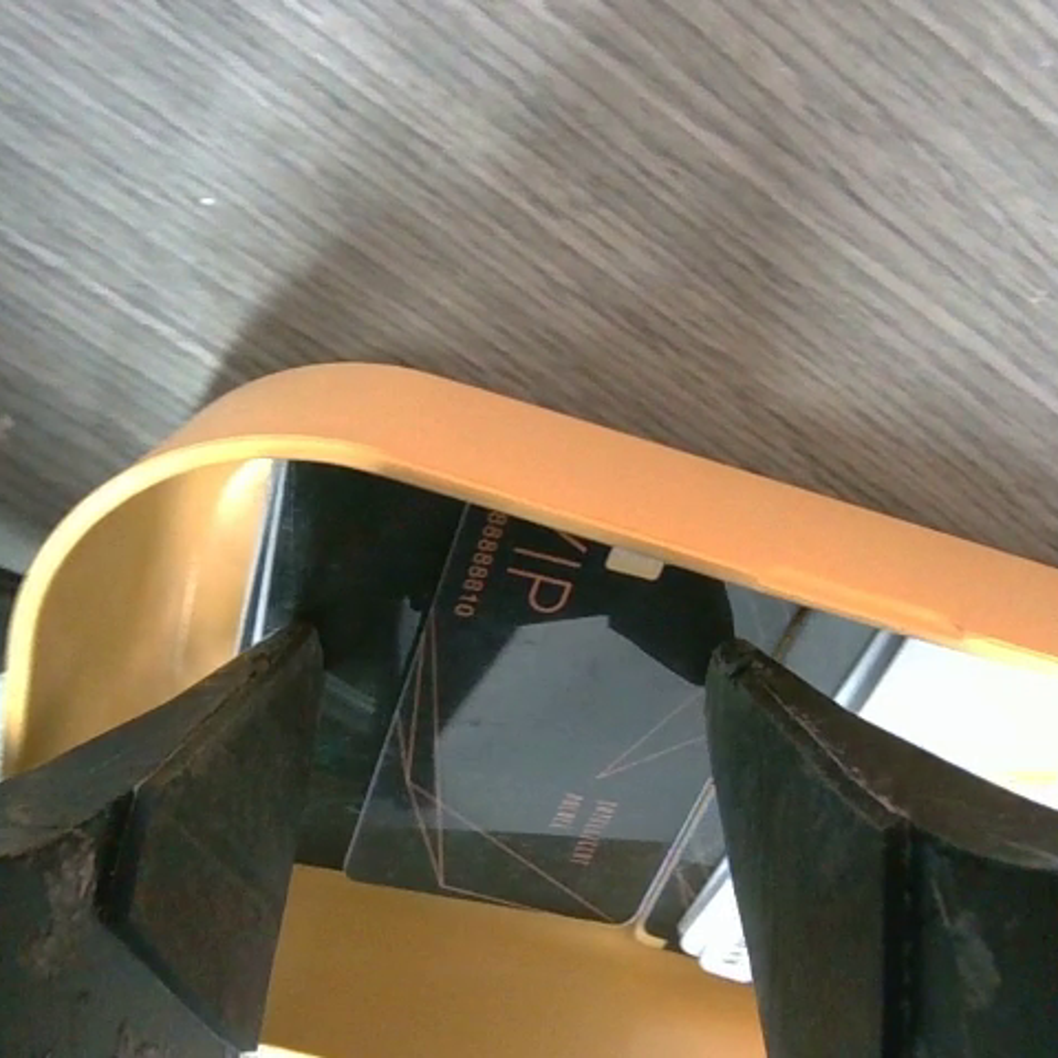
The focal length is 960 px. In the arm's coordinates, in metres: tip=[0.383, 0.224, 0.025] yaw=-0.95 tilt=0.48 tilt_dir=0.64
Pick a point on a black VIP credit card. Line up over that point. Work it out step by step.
Black VIP credit card: pixel (543, 765)
Going straight down, the gripper lands at: (509, 656)
Error right in the image ≈ 0.006 m
Error up in the image ≈ -0.023 m
Image right, in the arm's axes = (cos(yaw), sin(yaw)) = (cos(-0.95), sin(-0.95)) = (0.582, -0.813)
Image up, in the arm's axes = (-sin(yaw), cos(yaw)) = (0.813, 0.582)
Move = error right · image right + error up · image up = 0.006 · (0.582, -0.813) + (-0.023) · (0.813, 0.582) = (-0.015, -0.018) m
Target = tip + move = (0.383, 0.224) + (-0.015, -0.018) = (0.368, 0.206) m
Length of the move = √((-0.015)² + (-0.018)²) = 0.023 m
Already lined up (within 0.02 m)? 0.023 ≥ 0.02, so no
